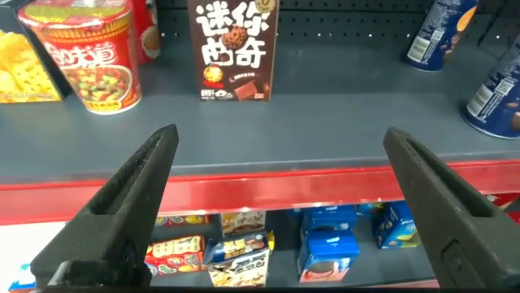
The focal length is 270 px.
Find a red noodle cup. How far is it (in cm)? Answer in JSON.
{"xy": [82, 28], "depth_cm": 22.8}
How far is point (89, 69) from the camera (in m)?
0.256
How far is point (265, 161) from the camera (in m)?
0.248
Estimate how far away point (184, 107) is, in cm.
31.0
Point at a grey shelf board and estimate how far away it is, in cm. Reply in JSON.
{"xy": [349, 93], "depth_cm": 34.5}
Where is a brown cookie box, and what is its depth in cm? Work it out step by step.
Pixel: (233, 24)
Edge pixels: (194, 50), (274, 50)
Apparent size = 274 − 194 = 80 px
Actual size ≈ 8.4 cm
Distance = focal length × actual size / apparent size = 270 × 8.4 / 80 = 28.4 cm
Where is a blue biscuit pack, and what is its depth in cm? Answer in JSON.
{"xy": [329, 251], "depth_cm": 49.7}
